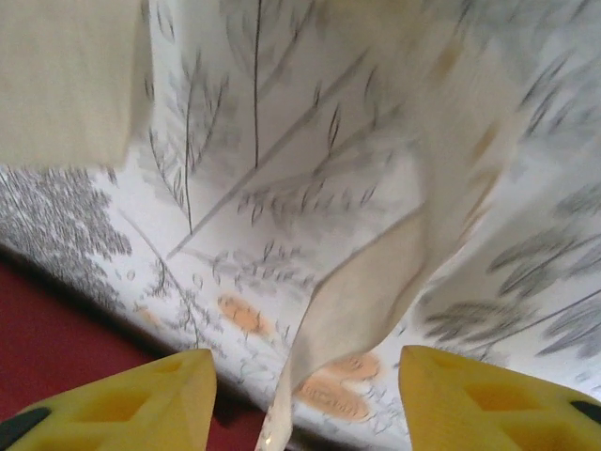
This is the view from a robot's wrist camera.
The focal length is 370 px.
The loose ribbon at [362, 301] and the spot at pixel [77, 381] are 17 cm apart.
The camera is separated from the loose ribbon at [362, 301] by 10 cm.
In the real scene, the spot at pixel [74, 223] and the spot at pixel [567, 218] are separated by 15 cm, point to point.
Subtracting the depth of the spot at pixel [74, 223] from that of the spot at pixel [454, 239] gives -6 cm.
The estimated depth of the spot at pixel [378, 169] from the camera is 7 cm.
